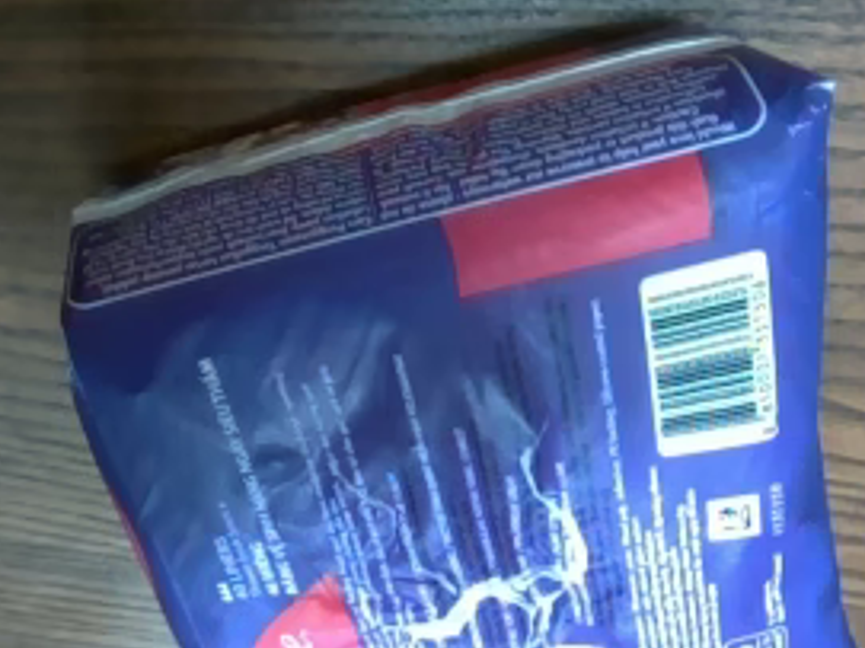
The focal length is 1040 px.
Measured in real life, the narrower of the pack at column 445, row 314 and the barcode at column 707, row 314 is the barcode.
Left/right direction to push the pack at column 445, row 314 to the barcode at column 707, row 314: right.
